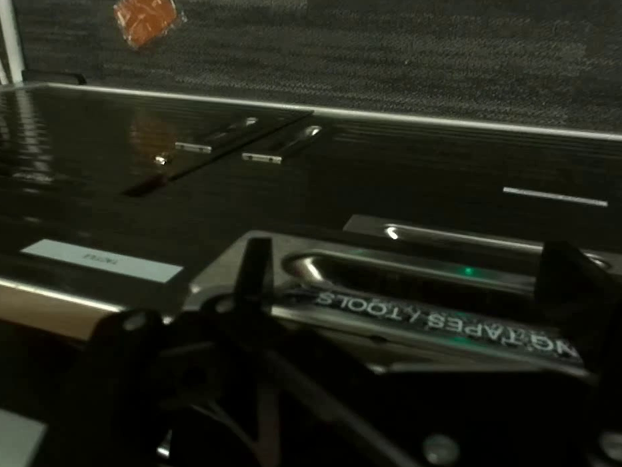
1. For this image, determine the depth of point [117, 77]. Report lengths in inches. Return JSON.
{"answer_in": 43.6}
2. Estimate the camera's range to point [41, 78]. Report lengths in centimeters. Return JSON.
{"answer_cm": 118.8}
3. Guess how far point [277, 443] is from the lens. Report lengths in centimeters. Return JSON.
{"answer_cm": 10.1}
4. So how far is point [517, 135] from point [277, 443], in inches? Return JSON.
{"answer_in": 27.0}
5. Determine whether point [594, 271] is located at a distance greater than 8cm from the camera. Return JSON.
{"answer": true}
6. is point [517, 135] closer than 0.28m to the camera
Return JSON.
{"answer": false}
